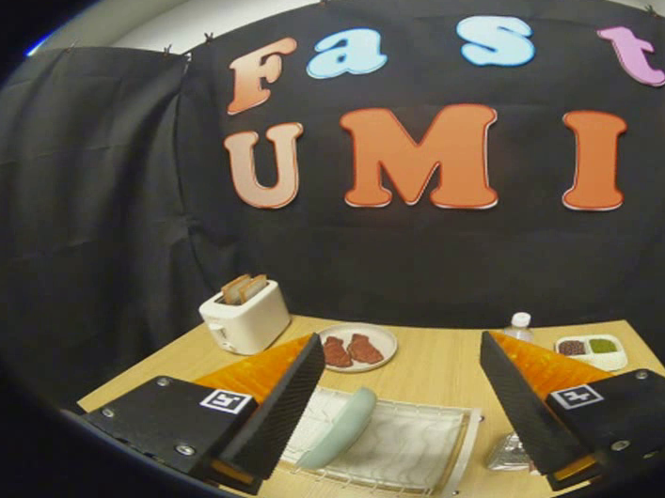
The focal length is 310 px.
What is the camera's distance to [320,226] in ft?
2.742

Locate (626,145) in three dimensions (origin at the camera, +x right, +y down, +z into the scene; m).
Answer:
(0.662, -0.272, 0.423)

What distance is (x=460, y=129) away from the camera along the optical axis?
0.593m

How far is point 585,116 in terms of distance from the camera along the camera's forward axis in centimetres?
45.8

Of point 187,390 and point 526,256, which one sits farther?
point 526,256

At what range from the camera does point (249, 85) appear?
82.0cm

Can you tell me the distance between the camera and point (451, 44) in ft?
1.770

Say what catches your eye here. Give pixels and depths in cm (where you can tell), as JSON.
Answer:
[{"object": "white toaster", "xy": [245, 319], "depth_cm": 61.8}, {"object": "pale blue-green plate", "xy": [340, 428]}, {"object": "wooden table", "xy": [440, 370], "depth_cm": 56.1}, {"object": "small bottle", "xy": [521, 324], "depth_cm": 43.0}, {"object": "white wire dish rack", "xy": [403, 450]}]

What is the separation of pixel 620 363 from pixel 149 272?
4.524 ft

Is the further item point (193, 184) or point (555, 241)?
point (193, 184)

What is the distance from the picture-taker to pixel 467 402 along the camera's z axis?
451mm

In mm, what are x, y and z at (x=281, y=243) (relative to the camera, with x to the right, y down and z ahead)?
(-153, -16, 917)

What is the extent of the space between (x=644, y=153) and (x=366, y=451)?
0.919m

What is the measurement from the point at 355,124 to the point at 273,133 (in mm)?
255

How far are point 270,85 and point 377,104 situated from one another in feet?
1.174

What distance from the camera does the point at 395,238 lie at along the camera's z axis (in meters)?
0.745

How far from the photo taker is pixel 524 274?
0.627 meters

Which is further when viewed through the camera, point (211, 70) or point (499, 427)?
point (211, 70)
